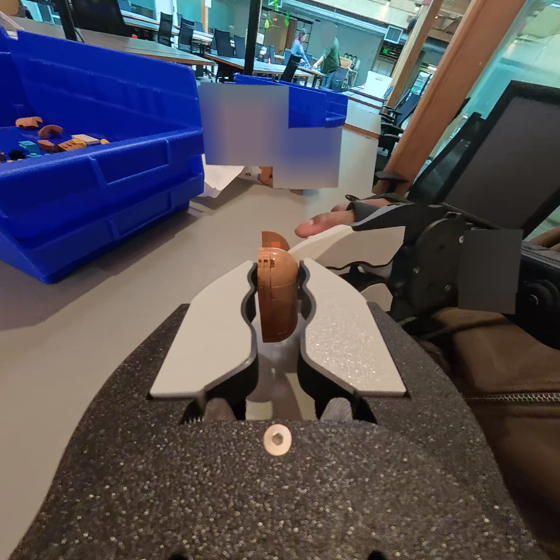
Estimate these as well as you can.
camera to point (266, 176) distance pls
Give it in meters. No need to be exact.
0.43 m.
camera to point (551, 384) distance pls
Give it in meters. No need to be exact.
0.16 m.
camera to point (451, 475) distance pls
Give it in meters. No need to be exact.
0.05 m.
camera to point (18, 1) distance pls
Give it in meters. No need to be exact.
1.22 m.
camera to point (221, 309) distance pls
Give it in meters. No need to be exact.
0.09 m.
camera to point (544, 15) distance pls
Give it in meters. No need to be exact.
3.04 m.
